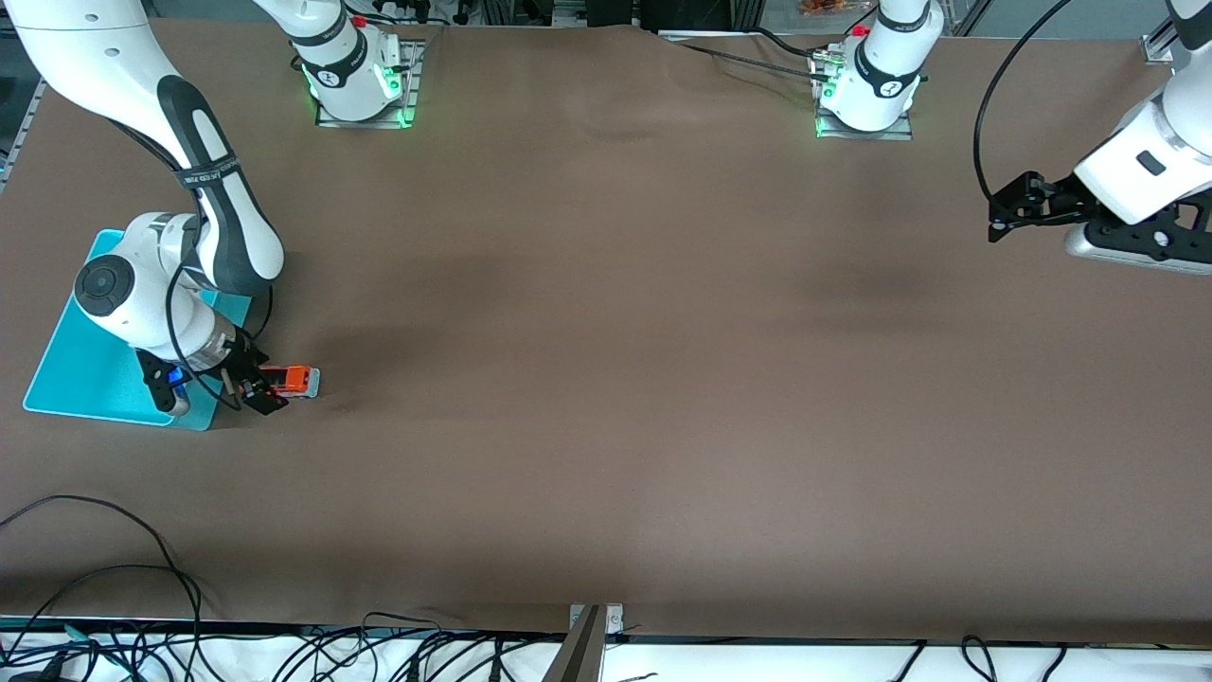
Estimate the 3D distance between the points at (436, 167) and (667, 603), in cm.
90.6
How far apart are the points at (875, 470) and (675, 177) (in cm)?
64.6
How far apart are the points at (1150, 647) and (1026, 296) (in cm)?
59.0
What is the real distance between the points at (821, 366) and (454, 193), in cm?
75.8
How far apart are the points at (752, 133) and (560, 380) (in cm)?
63.5
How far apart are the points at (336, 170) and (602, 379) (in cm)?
67.9
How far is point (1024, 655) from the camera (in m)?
0.961
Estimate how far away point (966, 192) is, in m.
1.204
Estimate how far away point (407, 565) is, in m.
0.984
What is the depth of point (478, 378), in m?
1.084
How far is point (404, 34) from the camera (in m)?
1.320
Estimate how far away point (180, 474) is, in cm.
103.4
